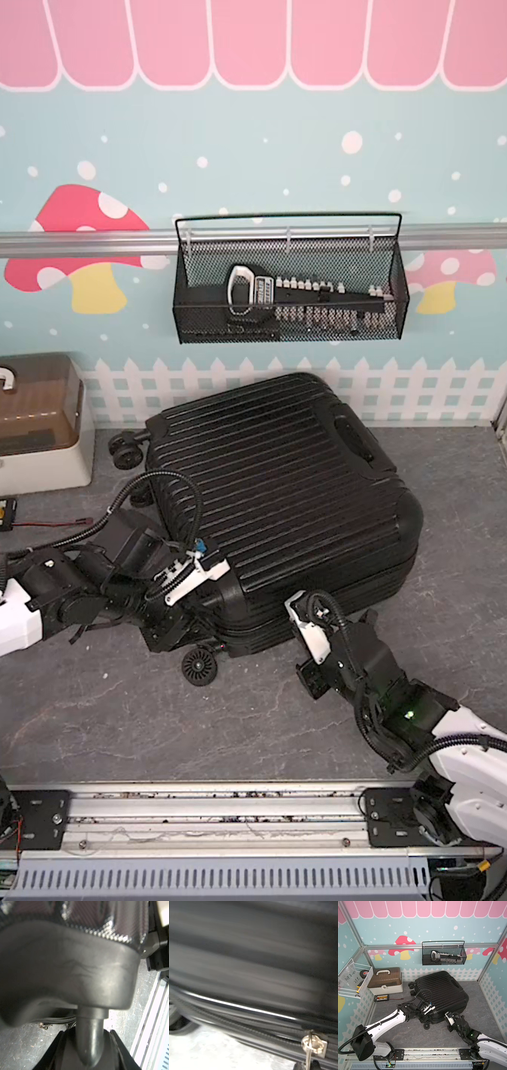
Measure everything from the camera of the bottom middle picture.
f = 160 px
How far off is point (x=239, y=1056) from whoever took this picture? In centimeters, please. Approx. 19.4 cm.
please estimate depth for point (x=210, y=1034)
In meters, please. Approx. 0.216 m.
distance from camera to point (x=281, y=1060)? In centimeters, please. Approx. 18.1 cm.
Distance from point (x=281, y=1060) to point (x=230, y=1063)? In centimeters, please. Approx. 5.5 cm.
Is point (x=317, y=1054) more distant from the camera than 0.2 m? No.
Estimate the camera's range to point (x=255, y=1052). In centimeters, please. Approx. 19.3 cm.
